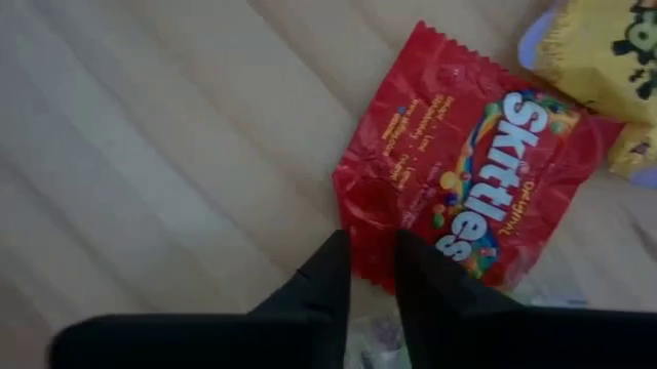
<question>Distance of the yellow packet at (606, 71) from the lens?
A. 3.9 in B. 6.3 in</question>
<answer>A. 3.9 in</answer>
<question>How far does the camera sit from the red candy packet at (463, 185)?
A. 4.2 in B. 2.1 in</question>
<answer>A. 4.2 in</answer>
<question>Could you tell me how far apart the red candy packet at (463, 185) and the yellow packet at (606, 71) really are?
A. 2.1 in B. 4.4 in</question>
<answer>A. 2.1 in</answer>
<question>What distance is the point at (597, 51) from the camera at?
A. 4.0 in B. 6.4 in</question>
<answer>A. 4.0 in</answer>
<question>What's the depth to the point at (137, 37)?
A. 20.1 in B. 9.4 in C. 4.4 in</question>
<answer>C. 4.4 in</answer>
